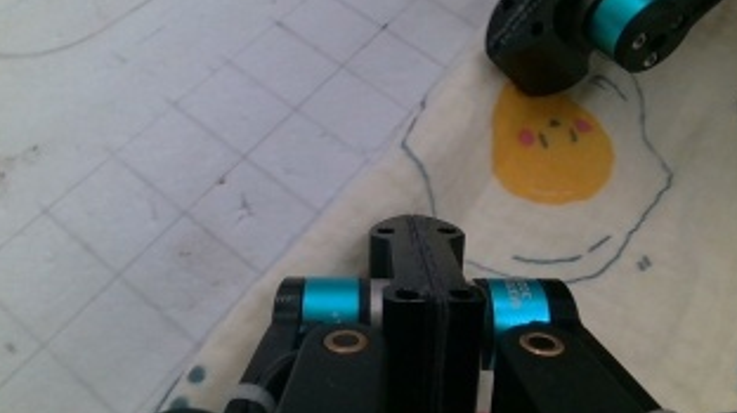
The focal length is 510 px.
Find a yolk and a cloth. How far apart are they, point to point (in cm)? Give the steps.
Yolk: at (551, 149), depth ≈ 12.8 cm
Cloth: at (712, 246), depth ≈ 12.7 cm
Offset across the image ≈ 4.7 cm
Depth offset = 12.8 - 12.7 = 0.1 cm
Distance = √(offset across the image² + depth offset²) = √(4.7² + 0.1²) = 4.7 cm
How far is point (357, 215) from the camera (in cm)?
10.5
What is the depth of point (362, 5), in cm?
15.5
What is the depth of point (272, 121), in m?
0.13
